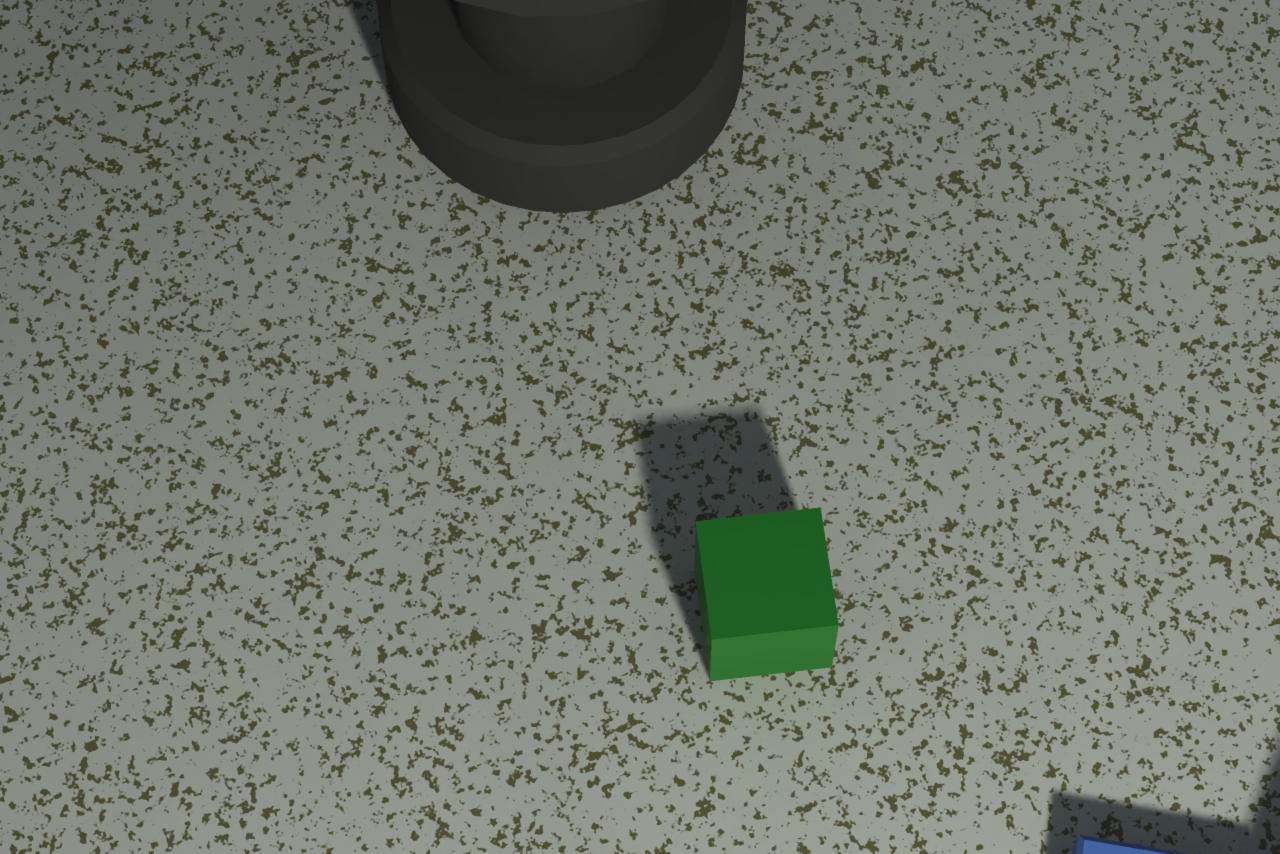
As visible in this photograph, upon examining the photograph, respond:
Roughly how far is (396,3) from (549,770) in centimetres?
21.6

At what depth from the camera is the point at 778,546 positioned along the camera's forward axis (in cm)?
77.2

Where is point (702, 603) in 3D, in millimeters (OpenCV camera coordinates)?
(16, 46, 785)

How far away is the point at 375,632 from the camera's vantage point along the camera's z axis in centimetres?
79.7

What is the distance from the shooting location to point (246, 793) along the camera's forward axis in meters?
0.780

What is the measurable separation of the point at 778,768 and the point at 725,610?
0.155ft

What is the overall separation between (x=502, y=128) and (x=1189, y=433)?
20.3 cm

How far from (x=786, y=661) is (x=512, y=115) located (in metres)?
0.166

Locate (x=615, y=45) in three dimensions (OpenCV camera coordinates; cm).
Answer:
(-0.7, -10.2, 81.0)

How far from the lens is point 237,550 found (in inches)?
31.77

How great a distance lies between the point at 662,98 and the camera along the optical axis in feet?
2.696

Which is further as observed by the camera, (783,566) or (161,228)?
(161,228)

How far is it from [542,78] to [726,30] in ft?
0.175

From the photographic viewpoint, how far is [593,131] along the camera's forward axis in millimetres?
818

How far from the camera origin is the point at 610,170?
2.704 feet

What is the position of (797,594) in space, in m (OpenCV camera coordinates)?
(0.040, 0.042, 0.767)

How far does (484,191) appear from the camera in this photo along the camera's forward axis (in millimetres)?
842

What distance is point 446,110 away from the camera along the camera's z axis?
0.821 m

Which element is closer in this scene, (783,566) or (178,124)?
(783,566)

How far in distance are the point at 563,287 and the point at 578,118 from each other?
0.049 metres
